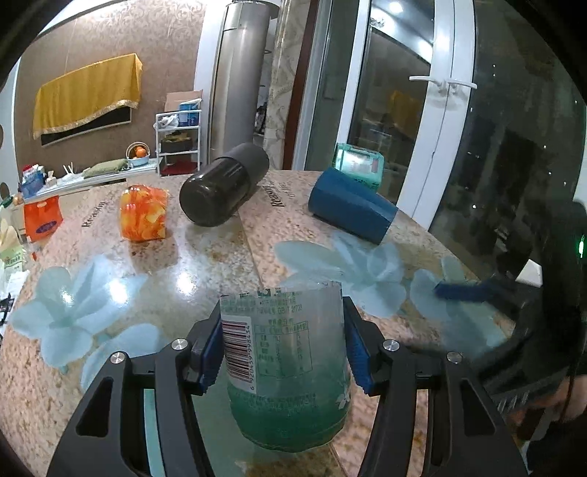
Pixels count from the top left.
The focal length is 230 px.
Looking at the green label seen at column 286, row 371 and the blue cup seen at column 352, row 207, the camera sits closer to the green label.
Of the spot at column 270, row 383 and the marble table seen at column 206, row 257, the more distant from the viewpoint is the marble table seen at column 206, row 257.
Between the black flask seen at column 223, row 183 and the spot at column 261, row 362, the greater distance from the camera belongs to the black flask seen at column 223, row 183.
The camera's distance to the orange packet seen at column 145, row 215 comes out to 20.7cm.
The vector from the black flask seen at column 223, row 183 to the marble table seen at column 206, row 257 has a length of 9.5cm.
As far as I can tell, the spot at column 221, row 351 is 8.9cm from the camera.
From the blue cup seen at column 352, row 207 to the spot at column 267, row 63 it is 168.0cm.
